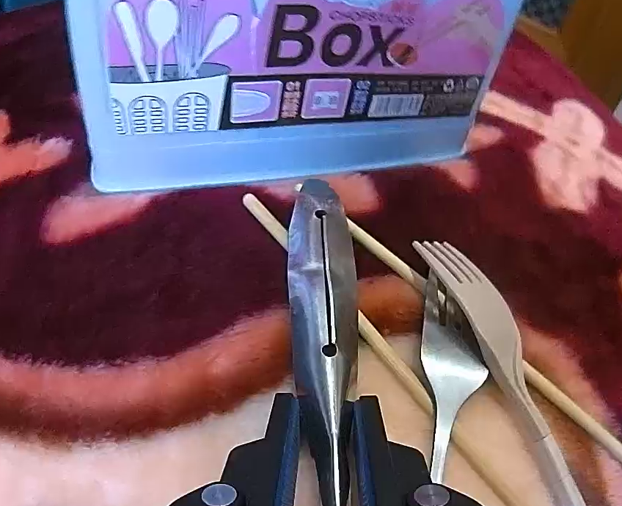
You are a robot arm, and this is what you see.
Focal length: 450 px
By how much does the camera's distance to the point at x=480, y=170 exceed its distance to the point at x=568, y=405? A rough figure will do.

84 millimetres

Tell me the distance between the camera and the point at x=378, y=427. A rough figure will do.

101 millimetres

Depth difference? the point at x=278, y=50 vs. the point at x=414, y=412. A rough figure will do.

22 millimetres

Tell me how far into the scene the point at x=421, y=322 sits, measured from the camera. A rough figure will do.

149 millimetres

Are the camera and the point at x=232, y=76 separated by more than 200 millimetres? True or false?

false

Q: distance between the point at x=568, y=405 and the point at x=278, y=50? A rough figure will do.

160 millimetres

